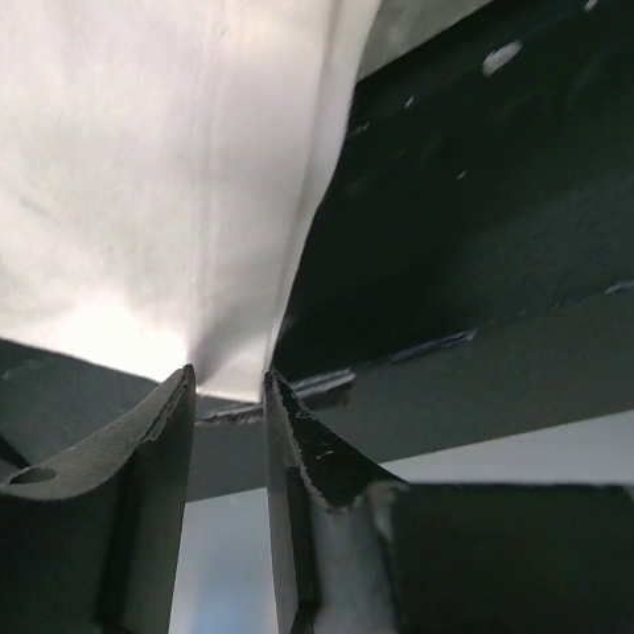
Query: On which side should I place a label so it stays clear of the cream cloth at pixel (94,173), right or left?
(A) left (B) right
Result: B
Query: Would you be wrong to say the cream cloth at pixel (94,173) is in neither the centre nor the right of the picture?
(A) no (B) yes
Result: A
